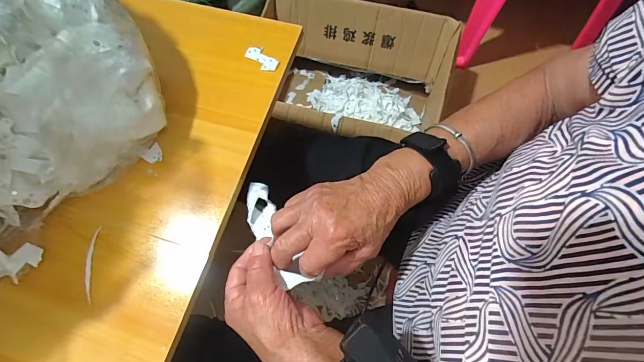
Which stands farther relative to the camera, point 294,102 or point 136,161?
point 294,102

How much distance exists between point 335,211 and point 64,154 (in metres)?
0.257

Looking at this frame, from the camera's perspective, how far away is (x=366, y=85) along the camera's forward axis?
91.7cm

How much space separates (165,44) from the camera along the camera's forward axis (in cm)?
42.7

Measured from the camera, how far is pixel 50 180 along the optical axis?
0.318 m

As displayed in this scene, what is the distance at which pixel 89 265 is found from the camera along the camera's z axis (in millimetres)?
337

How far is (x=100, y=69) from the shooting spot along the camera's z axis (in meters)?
0.307

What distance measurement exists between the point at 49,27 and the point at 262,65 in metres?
0.200

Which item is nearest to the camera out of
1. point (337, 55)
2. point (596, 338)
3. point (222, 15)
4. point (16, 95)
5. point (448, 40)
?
point (596, 338)

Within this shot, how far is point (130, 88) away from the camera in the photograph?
0.328m

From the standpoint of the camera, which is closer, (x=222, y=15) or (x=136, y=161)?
(x=136, y=161)

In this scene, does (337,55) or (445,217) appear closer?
(445,217)

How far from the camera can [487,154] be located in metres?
0.338

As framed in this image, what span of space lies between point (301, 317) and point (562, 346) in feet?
0.600

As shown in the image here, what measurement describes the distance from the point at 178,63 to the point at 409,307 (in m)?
0.389

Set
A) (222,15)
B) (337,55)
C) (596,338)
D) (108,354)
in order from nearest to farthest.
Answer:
(596,338) → (108,354) → (222,15) → (337,55)

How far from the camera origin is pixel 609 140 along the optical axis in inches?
7.96

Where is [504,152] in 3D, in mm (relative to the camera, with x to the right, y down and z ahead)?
(183, -29, 341)

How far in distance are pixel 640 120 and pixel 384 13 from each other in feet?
2.328

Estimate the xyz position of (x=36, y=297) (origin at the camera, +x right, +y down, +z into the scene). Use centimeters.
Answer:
(-27.3, 11.2, 32.6)

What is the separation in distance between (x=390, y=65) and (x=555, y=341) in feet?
2.566

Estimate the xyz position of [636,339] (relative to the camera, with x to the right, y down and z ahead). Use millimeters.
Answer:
(138, 70, 149)

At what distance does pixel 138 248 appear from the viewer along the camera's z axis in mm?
339
